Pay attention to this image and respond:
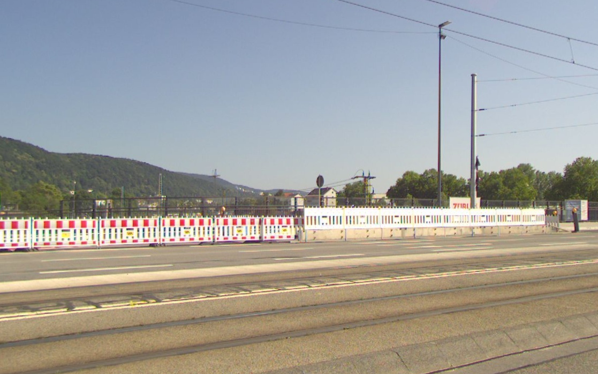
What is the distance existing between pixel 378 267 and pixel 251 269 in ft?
8.37

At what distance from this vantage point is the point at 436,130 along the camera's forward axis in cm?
3310

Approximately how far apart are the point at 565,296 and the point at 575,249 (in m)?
8.37

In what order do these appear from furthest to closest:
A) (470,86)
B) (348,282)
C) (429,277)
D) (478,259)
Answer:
(470,86), (478,259), (429,277), (348,282)

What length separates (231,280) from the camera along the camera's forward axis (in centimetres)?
851

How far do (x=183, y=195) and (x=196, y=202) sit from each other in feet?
2.81

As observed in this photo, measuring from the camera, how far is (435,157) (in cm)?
3293

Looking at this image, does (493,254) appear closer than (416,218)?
Yes

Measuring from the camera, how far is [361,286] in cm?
798

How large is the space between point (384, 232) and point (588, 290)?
17475 mm

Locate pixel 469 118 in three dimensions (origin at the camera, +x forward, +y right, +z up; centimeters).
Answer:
(3463, 1097, 423)

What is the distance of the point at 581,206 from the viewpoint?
49505 millimetres

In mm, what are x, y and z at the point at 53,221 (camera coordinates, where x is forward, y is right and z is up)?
(17753, -8440, -1138)

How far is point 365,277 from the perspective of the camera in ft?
28.9

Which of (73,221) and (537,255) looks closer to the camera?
(537,255)

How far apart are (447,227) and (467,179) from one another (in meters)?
7.74

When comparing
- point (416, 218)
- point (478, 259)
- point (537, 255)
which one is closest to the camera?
point (478, 259)

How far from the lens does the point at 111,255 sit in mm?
14503

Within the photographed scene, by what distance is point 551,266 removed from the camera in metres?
10.7

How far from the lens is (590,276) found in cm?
943

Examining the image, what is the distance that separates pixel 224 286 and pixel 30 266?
255 inches

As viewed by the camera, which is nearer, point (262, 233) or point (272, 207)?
point (262, 233)

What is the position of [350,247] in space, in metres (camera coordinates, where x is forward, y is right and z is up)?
(17.40, 1.69, -1.91)
